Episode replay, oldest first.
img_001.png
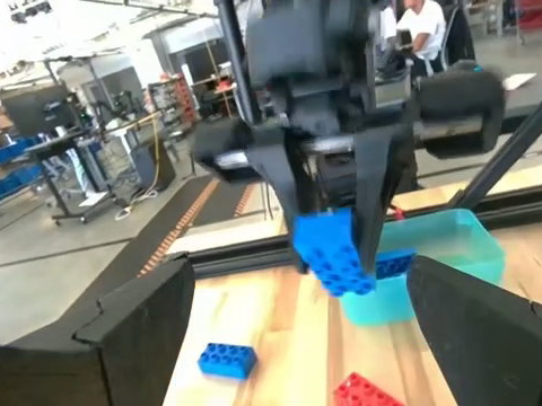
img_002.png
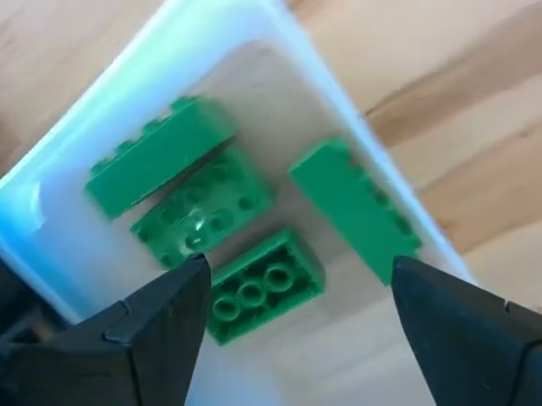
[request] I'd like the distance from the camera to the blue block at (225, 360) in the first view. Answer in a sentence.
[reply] The camera is 421mm from the blue block at (225, 360) in the first view.
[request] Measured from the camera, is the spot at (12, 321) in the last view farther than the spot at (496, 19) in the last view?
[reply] yes
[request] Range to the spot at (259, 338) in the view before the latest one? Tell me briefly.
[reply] Estimated at 465mm.
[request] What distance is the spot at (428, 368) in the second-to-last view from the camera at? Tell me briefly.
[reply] The depth is 356mm.
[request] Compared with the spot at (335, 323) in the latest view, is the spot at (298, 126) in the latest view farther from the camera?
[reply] no
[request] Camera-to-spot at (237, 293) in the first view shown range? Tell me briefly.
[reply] Around 570mm.
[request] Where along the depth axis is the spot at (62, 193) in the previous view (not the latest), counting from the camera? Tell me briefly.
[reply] Its depth is about 4369mm.
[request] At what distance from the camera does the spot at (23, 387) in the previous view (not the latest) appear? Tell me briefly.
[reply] About 42mm.
